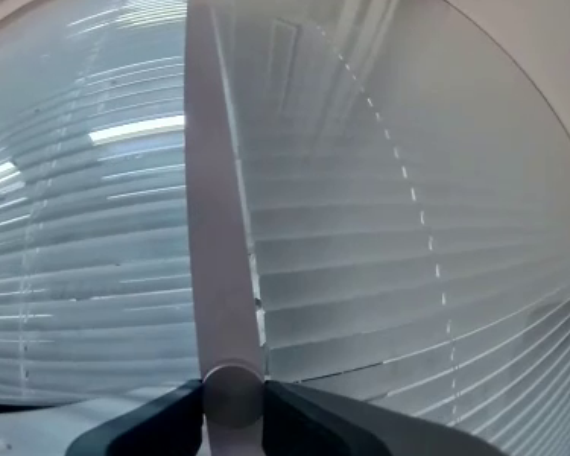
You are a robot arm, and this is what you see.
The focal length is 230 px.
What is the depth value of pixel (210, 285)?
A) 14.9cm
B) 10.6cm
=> B
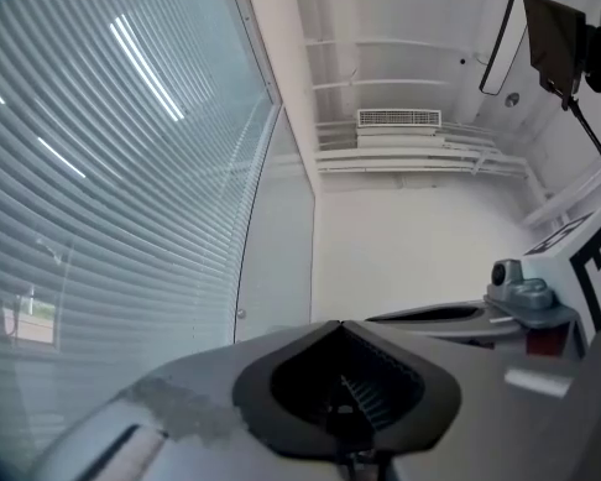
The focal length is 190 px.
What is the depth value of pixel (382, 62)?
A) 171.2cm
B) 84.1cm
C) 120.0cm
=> C
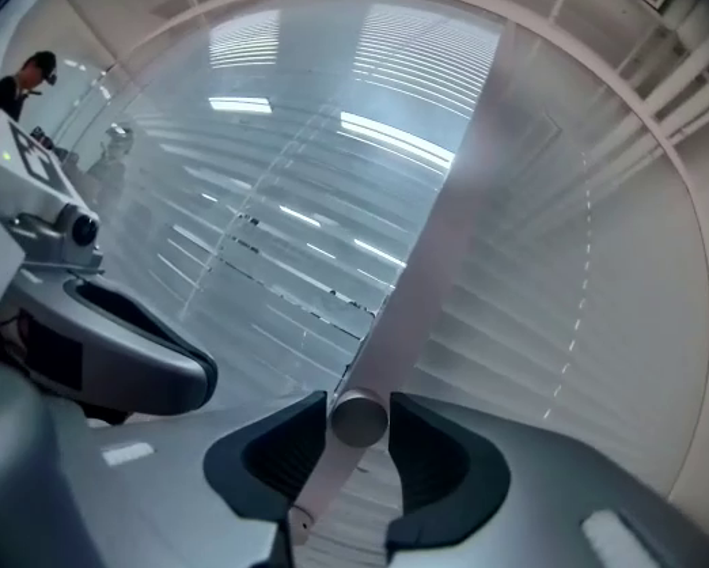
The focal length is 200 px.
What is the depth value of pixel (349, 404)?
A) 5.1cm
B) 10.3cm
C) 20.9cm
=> B
